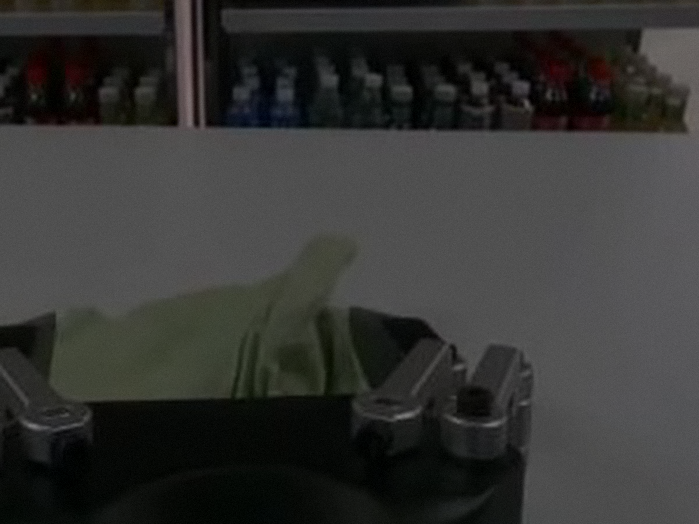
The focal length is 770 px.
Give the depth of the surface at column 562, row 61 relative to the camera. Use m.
1.48 m.
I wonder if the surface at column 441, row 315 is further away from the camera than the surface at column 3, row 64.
No.
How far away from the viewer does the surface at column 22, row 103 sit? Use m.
1.38 m.
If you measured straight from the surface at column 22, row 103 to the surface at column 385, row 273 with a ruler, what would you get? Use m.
1.19 m.
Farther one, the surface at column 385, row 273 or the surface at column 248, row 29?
The surface at column 248, row 29.
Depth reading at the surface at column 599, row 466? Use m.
0.32 m.
